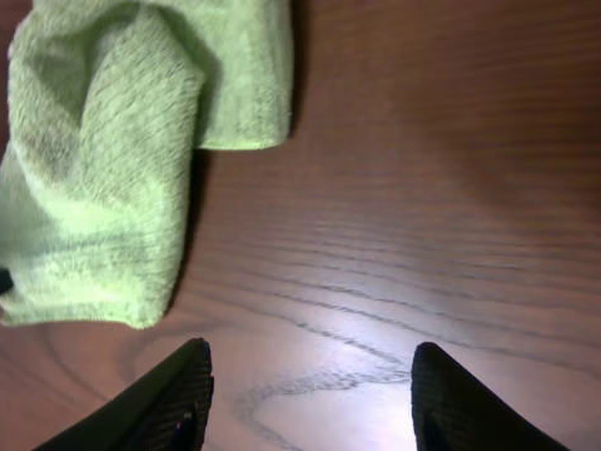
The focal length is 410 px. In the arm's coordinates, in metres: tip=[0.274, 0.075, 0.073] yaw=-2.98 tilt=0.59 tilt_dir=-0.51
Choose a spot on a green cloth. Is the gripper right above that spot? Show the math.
Green cloth: pixel (145, 80)
Where the gripper would land: (406, 293)
Offset right in the picture ≈ -0.114 m
Offset up in the picture ≈ 0.094 m
Picture right, in the arm's axes = (cos(yaw), sin(yaw)) = (cos(-2.98), sin(-2.98)) = (-0.987, -0.161)
Picture up, in the arm's axes = (-sin(yaw), cos(yaw)) = (0.161, -0.987)
Move = offset right · picture right + offset up · picture up = -0.114 · (-0.987, -0.161) + 0.094 · (0.161, -0.987) = (0.128, -0.074) m
Goal = tip + move = (0.274, 0.075) + (0.128, -0.074) = (0.402, 0.001) m
Length of the move = √(0.128² + (-0.074)²) = 0.148 m
Lined up (within 0.02 m)? 0.148 ≥ 0.02, so no
